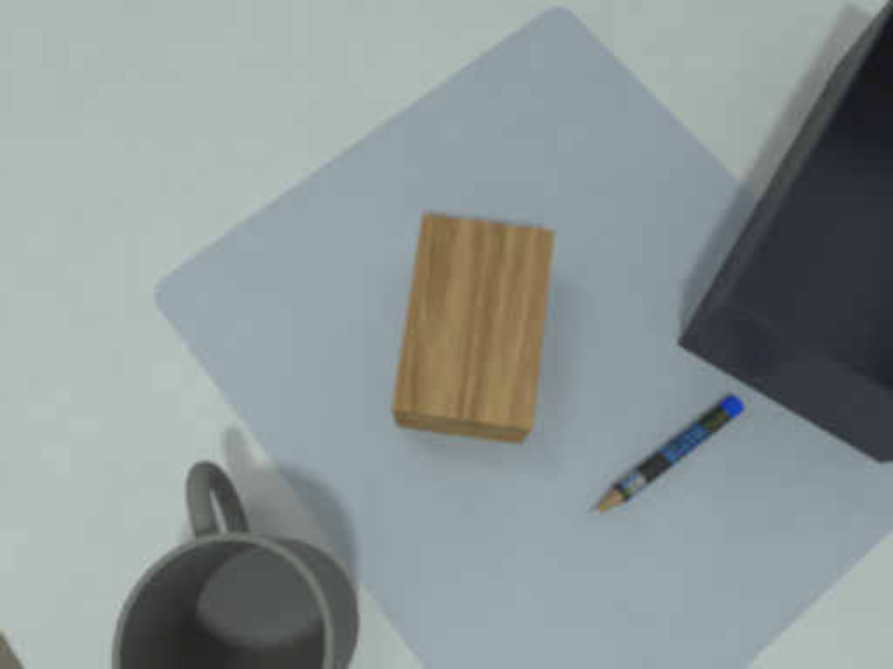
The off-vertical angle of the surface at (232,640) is 90°.
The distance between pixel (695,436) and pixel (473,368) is 12.5 centimeters.
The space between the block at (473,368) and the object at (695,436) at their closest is 4.9 centimeters.
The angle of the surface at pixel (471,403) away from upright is 90°.
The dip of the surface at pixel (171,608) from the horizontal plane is 90°.
